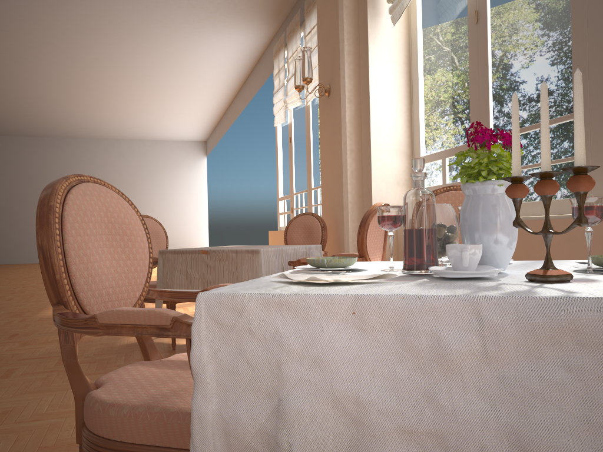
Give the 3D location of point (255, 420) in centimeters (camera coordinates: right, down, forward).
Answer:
(-7, 28, 77)

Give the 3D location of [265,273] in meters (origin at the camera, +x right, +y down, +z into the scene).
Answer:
(-0.20, 0.24, 2.99)

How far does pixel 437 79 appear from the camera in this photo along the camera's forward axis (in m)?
3.72

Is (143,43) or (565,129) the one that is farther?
(143,43)

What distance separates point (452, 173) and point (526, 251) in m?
1.04

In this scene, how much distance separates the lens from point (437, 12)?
3689 mm

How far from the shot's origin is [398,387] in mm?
711

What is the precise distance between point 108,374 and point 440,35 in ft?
10.8

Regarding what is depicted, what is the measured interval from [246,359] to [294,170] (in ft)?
21.6

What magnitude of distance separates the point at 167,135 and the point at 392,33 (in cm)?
1389

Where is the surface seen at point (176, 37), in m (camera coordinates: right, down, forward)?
(-2.04, -3.18, 8.52)

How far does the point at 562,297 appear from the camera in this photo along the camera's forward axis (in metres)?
0.65

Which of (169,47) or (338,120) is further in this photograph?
(169,47)

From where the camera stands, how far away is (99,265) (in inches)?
50.1

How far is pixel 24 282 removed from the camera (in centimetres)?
920

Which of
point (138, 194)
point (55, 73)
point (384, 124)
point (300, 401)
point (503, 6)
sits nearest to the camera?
point (300, 401)

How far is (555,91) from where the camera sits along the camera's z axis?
2.66 meters

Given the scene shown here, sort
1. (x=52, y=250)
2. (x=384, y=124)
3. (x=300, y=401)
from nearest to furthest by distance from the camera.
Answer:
(x=300, y=401), (x=52, y=250), (x=384, y=124)

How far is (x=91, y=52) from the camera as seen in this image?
29.9 ft

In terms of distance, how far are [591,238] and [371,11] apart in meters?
3.48

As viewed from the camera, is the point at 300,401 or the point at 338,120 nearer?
the point at 300,401

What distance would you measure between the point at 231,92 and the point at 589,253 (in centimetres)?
1166

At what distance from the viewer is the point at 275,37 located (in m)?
8.51
